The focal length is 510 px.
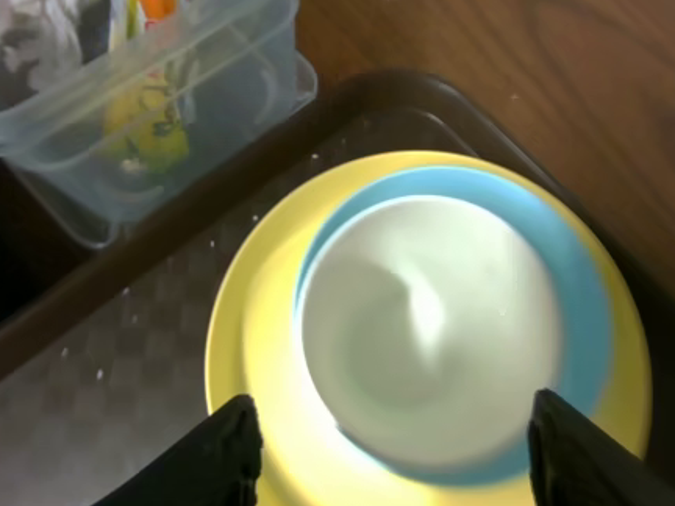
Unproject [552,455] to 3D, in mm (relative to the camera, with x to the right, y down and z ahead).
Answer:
(36, 34, 82)

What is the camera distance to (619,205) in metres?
0.256

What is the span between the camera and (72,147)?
0.572 ft

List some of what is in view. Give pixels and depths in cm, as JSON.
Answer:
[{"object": "blue bowl", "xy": [586, 286], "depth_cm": 20.6}, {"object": "yellow plate", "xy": [246, 364], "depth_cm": 22.1}, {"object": "white cup", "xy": [427, 324], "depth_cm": 22.0}]

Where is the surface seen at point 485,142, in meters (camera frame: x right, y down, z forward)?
(0.078, -0.058, 0.262)

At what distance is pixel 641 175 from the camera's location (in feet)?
0.862

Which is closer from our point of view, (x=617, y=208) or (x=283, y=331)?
(x=283, y=331)

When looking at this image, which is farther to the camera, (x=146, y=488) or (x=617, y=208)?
(x=617, y=208)

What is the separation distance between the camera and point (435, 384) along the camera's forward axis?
213 millimetres

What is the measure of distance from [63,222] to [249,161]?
0.087 metres

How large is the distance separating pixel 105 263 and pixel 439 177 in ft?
0.487

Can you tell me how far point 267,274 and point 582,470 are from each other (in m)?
0.173

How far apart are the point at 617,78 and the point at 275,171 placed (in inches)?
8.14

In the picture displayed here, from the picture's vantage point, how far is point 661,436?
21.7 centimetres

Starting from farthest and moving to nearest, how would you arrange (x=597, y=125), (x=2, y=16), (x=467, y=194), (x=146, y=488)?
(x=597, y=125)
(x=2, y=16)
(x=467, y=194)
(x=146, y=488)

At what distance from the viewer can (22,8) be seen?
24.5 centimetres

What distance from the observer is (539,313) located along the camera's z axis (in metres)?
0.207

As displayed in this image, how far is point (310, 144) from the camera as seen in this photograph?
0.258 m
